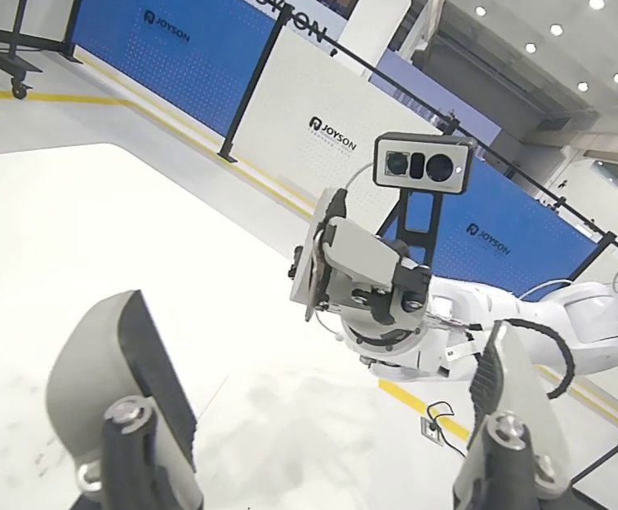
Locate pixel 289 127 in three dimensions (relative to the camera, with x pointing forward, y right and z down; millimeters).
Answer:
(3265, -150, -991)

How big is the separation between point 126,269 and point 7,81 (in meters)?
2.638

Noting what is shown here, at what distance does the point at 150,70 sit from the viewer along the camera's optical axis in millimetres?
3370

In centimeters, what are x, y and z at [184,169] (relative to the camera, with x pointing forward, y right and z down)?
(280.3, -83.8, -57.2)

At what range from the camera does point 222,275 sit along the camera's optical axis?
1.874 ft

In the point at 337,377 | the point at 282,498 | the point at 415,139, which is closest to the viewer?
the point at 415,139

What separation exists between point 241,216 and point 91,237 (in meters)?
2.242

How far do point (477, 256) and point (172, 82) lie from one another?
283.5 centimetres

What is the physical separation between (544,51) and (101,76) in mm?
6161

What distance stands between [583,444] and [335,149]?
2.884 metres

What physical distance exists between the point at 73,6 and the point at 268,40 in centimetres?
157.1

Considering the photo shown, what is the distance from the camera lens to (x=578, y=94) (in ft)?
20.351

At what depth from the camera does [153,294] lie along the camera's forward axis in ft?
1.485

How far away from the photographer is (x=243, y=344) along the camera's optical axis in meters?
0.468

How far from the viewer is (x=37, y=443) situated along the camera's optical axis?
255 millimetres

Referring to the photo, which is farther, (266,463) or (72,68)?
(72,68)

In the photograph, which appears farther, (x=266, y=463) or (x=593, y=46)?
(x=593, y=46)

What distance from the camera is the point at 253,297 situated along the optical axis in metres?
0.568

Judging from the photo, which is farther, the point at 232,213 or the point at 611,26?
the point at 611,26

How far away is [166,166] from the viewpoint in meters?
2.672

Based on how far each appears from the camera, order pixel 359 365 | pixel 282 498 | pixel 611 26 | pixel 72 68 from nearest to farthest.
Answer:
pixel 282 498 → pixel 359 365 → pixel 72 68 → pixel 611 26

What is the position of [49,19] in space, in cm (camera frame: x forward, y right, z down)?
(312.0, -191.0, -172.5)

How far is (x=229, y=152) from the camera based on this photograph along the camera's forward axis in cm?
344.9
